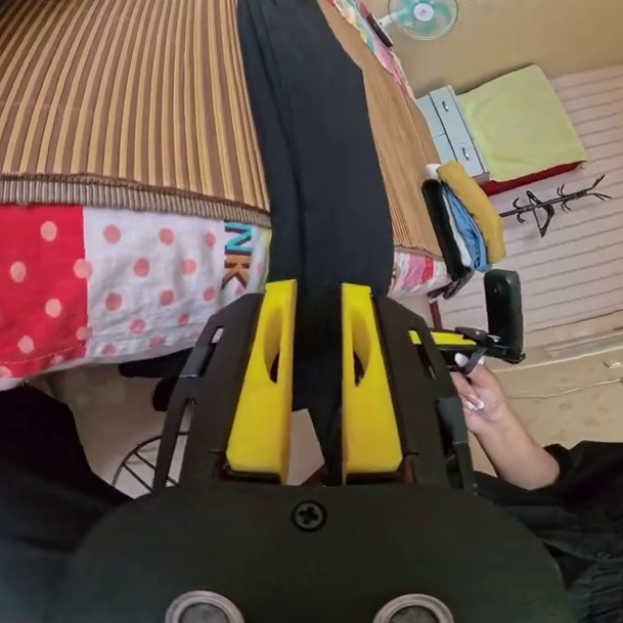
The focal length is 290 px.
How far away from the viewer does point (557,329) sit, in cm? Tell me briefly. The depth of point (557,329) is 192.5 cm.
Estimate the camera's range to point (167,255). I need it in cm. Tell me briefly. The z-distance from the camera to point (167,255) is 13.1 cm.
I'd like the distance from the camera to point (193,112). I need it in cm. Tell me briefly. From the viewpoint of this photo, point (193,112) is 14.5 cm away.
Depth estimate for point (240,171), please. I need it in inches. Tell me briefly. Point (240,171) has a depth from the camera of 6.8 in.
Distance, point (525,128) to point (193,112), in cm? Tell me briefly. Point (525,128) and point (193,112) are 247.5 cm apart.
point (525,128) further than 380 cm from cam No
